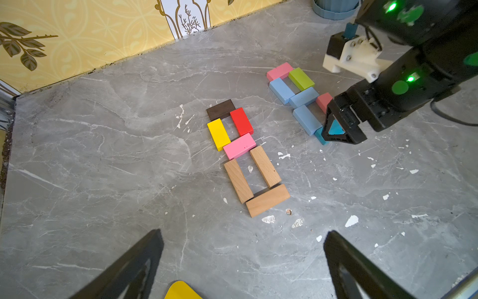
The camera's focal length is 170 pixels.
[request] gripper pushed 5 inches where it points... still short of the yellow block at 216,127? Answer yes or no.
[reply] Yes.
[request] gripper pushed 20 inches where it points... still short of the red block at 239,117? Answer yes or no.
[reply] No.
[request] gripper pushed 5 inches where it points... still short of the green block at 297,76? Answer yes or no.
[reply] Yes.
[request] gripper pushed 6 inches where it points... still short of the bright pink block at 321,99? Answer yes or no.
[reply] Yes.
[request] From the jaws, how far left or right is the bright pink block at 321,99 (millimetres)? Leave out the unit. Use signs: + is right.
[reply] 174
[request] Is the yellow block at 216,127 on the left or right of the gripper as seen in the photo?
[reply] left
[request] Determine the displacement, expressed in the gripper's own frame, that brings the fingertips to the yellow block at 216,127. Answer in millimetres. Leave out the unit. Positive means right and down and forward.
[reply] [-49, 39, 262]
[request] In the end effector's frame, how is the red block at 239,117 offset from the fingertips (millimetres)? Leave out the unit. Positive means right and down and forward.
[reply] [-1, 25, 276]
